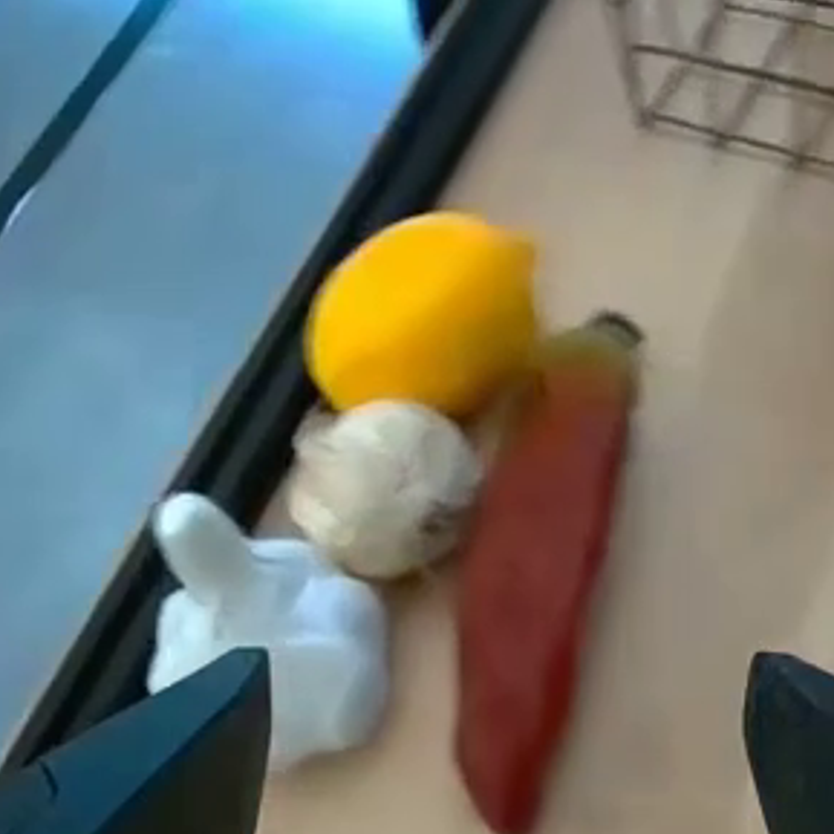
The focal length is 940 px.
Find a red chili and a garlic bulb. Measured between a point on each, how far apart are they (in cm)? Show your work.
Red chili: at (535, 543), depth ~ 21.8 cm
Garlic bulb: at (388, 468), depth ~ 22.3 cm
Difference in the image plane ~ 3.9 cm
Depth difference = 22.3 - 21.8 = 0.5 cm
Straight-line distance = sqrt(difference in the image plane**2 + depth difference**2) = sqrt(3.9**2 + 0.5**2) = 3.9 cm
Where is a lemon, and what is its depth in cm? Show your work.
Pixel: (419, 339)
Edges: (312, 304), (539, 320)
Size in the image = sqrt((539 - 312)**2 + (320 - 304)**2) = 228 px
True size ~ 6.1 cm
Depth = focal length * true size / size in the image = 940 * 6.1 / 228 = 25.1 cm
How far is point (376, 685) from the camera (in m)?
0.219
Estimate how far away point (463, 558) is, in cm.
22.4
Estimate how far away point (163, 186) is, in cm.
161.9
